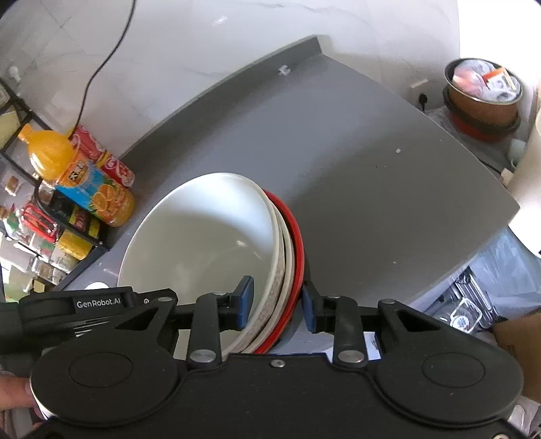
how far away is the surface at column 388, row 211 from the surface at column 378, row 79

A straight line from the surface at column 378, row 79 to the surface at column 388, row 211 would be 0.535 m long.

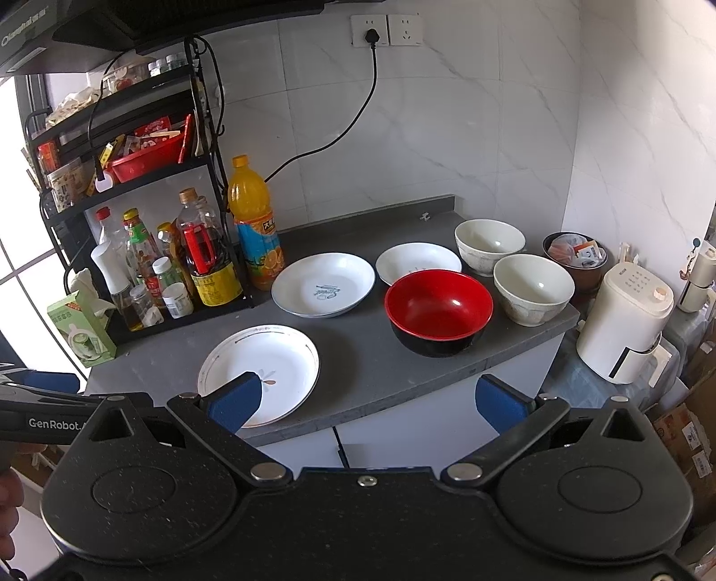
how far away is the surface at column 279, row 442 from the surface at column 204, row 271

A straight line from the surface at column 204, row 271 to the surface at column 279, row 442 would be 0.343 m long.

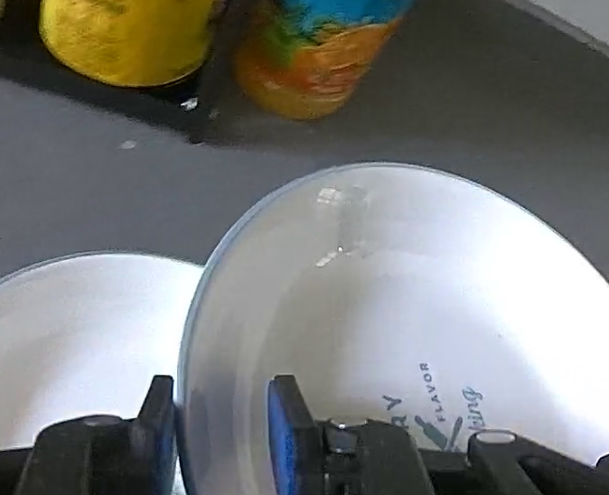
how far away is the surface at column 406, row 179 from the surface at column 388, row 223

A straight line from the surface at column 388, row 223 to the surface at column 406, row 179 would be 0.015 m long.

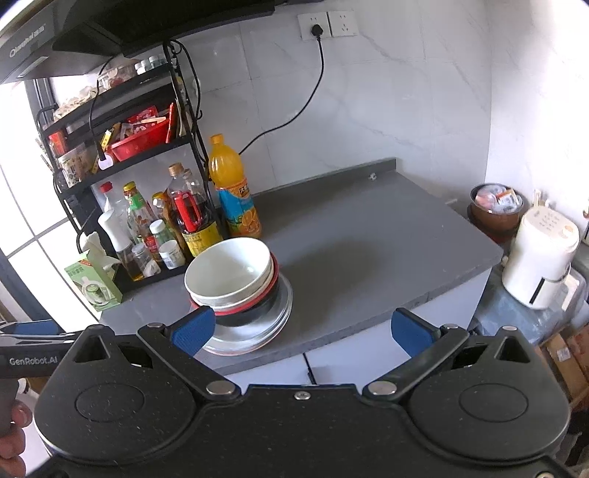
how far away is the surface at column 445, row 189 from the surface at column 396, row 320

A straight line from the surface at column 396, row 320 to the surface at column 445, row 189 would be 1.109 m long.

